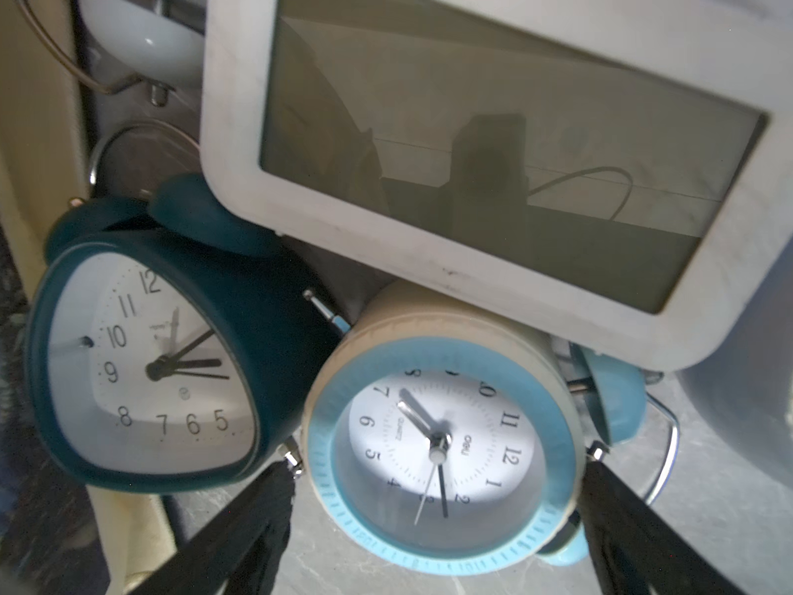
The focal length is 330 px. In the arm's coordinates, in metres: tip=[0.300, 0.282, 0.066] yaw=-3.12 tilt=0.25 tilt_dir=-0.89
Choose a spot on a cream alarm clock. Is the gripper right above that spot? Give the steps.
Cream alarm clock: at (442, 442)
Where the gripper would land: (442, 461)
Gap right in the picture: about -0.001 m
Gap up in the picture: about 0.006 m
Picture right, in the arm's axes = (cos(yaw), sin(yaw)) = (cos(-3.12), sin(-3.12)) = (-1.000, -0.022)
Picture up, in the arm's axes = (-sin(yaw), cos(yaw)) = (0.022, -1.000)
Move = gap right * picture right + gap up * picture up = -0.001 * (-1.000, -0.022) + 0.006 * (0.022, -1.000) = (0.001, -0.006) m
New position = tip + move = (0.300, 0.282) + (0.001, -0.006) = (0.301, 0.276) m
Length of the move = sqrt(0.001^2 + (-0.006)^2) = 0.006 m
Lined up (within 0.02 m)? 0.006 < 0.02, so yes
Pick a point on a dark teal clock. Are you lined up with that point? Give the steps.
Dark teal clock: at (145, 361)
Where the gripper would land: (442, 461)
Gap right in the picture: about -0.101 m
Gap up in the picture: about 0.023 m
Picture right, in the arm's axes = (cos(yaw), sin(yaw)) = (cos(-3.12), sin(-3.12)) = (-1.000, -0.022)
Picture up, in the arm's axes = (-sin(yaw), cos(yaw)) = (0.022, -1.000)
Move = gap right * picture right + gap up * picture up = -0.101 * (-1.000, -0.022) + 0.023 * (0.022, -1.000) = (0.102, -0.021) m
New position = tip + move = (0.300, 0.282) + (0.102, -0.021) = (0.402, 0.261) m
Length of the move = sqrt(0.102^2 + (-0.021)^2) = 0.104 m
Lined up (within 0.02 m)? 0.104 >= 0.02, so no
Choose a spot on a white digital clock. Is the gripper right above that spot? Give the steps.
White digital clock: at (485, 170)
Where the gripper would land: (442, 461)
Gap right in the picture: about 0.010 m
Gap up in the picture: about 0.080 m
Picture right, in the arm's axes = (cos(yaw), sin(yaw)) = (cos(-3.12), sin(-3.12)) = (-1.000, -0.022)
Picture up, in the arm's axes = (-sin(yaw), cos(yaw)) = (0.022, -1.000)
Move = gap right * picture right + gap up * picture up = 0.010 * (-1.000, -0.022) + 0.080 * (0.022, -1.000) = (-0.008, -0.080) m
New position = tip + move = (0.300, 0.282) + (-0.008, -0.080) = (0.292, 0.202) m
Length of the move = sqrt((-0.008)^2 + (-0.080)^2) = 0.080 m
Lined up (within 0.02 m)? 0.080 >= 0.02, so no
